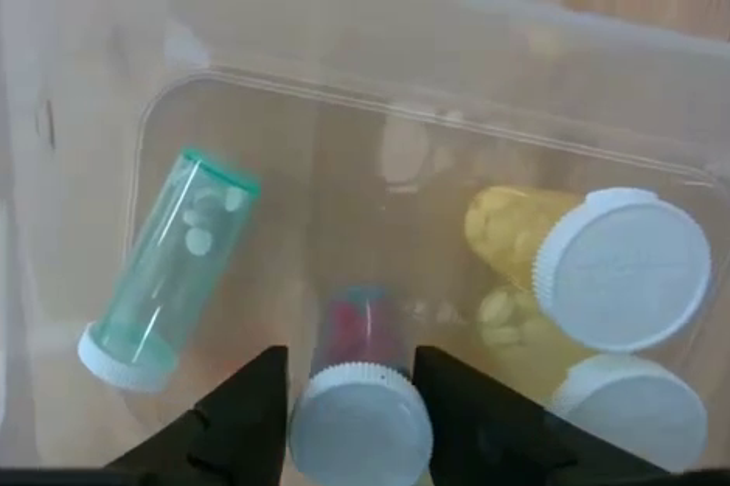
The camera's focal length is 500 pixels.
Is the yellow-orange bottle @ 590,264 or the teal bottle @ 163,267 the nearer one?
The yellow-orange bottle.

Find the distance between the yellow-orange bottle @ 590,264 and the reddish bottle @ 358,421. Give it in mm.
47 millimetres.

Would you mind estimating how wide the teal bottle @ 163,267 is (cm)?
2.5 centimetres.

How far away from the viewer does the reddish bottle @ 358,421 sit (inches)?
3.5 inches.

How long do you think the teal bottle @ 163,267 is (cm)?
6.3 centimetres.

